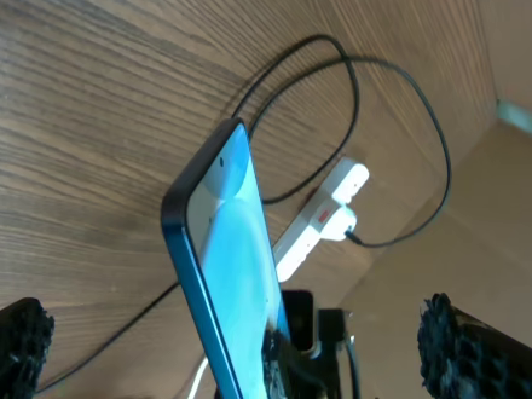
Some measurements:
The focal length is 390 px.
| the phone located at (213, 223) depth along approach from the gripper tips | 3.4 cm |
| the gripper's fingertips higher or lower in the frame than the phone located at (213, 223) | lower |
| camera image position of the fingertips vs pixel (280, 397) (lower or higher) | higher |
